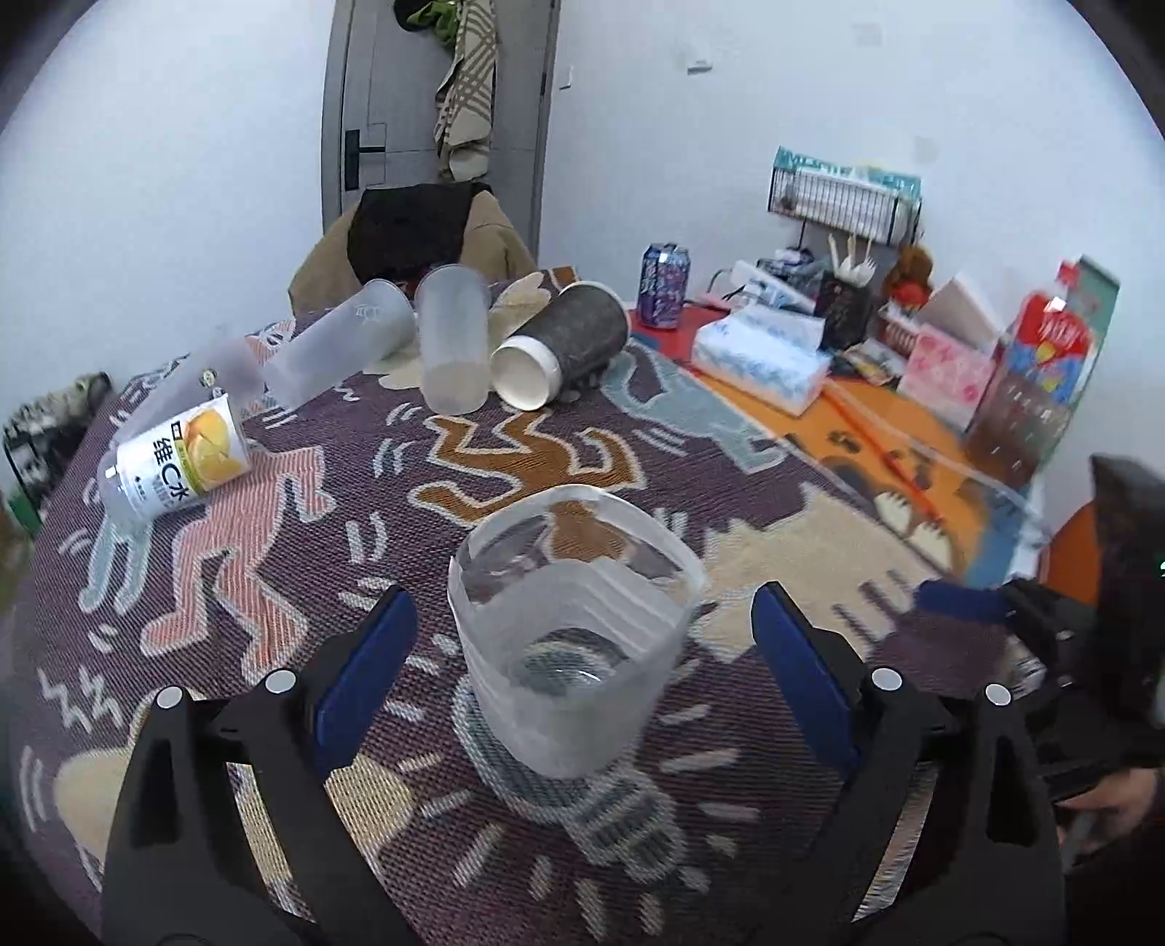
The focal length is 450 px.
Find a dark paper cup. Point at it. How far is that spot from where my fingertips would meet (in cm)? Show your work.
Where the fingertips would meet: at (581, 583), depth ≈ 13.1 cm
Dark paper cup: at (569, 342), depth ≈ 36.6 cm
Forward = object depth − fingertip depth = 36.6 − 13.1 = 23.5 cm
Right of the fingertips ≈ -1.1 cm
Down from the fingertips ≈ -13.9 cm
Straight-line distance = √(forward² + right² + down²) = √(23.5² + (-1.1)² + (-13.9)²) = 27.3 cm
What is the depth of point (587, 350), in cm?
38.4
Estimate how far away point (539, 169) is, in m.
1.574
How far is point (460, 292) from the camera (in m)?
0.431
